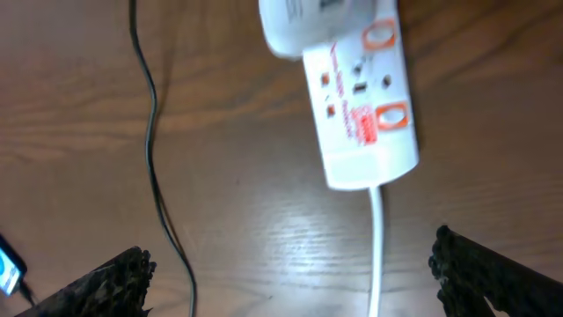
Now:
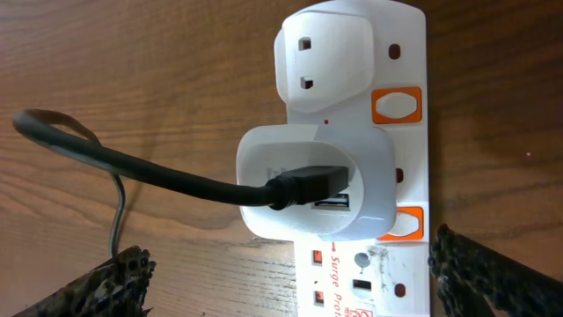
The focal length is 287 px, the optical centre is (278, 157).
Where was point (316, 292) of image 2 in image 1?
[328, 107]
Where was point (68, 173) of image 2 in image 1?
[93, 103]
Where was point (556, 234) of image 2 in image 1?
[481, 24]
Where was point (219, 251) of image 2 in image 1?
[244, 122]
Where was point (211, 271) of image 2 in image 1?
[240, 142]
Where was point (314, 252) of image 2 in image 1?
[323, 76]
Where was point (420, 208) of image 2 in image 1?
[392, 19]
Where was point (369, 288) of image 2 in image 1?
[366, 87]
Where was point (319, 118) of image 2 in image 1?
out of view
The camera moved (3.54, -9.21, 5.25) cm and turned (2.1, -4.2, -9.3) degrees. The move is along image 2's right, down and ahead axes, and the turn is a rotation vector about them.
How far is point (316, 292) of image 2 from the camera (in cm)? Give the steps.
Match in image 1: (328, 107)
Lens distortion: small
Without the rotation = (328, 107) rotated by (-2.1, 4.2, 9.3) degrees = (356, 128)
Parallax in y = 128 - 292 = -164 px
Pixels from centre = 128 - 157 = -29 px
Depth = (focal length · move down - pixels from centre · move ahead) / parallax = (287 · (-9.21) - (-29) · 5.25) / (-164) = (-2643.27 - (-152.25)) / (-164) = -2491.02 / (-164) = 15.2 cm
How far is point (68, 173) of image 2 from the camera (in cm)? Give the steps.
Match in image 1: (93, 103)
Lens distortion: small
Without the rotation = (93, 103) rotated by (-2.1, 4.2, 9.3) degrees = (132, 90)
Parallax in y = 90 - 173 = -83 px
Pixels from centre = 90 - 157 = -67 px
Depth = (focal length · move down - pixels from centre · move ahead) / parallax = (287 · (-9.21) - (-67) · 5.25) / (-83) = (-2643.27 - (-351.75)) / (-83) = -2291.52 / (-83) = 27.6 cm
